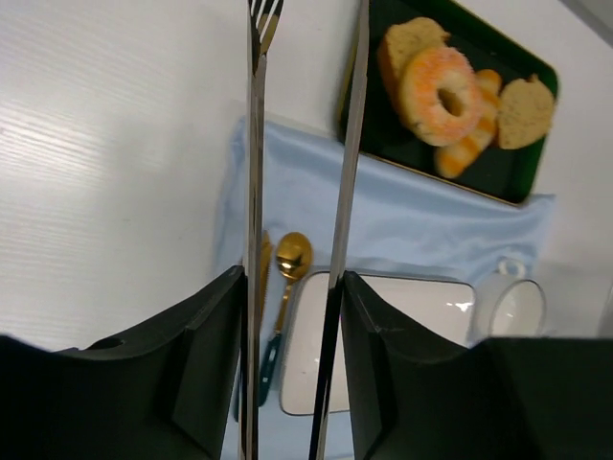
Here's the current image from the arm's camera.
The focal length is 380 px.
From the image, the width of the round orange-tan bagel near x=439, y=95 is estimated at 3 inches.
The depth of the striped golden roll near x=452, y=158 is 16 inches.
